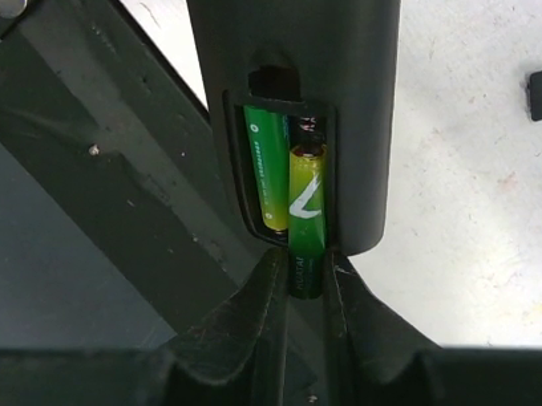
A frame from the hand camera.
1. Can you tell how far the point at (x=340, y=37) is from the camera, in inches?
4.3 in
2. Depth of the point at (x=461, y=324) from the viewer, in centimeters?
35.0 cm
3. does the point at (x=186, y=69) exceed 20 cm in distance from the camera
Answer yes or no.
yes
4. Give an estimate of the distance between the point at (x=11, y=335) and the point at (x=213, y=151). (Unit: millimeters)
254 mm
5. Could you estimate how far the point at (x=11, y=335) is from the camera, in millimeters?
453 mm
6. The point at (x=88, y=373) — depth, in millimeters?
34 mm
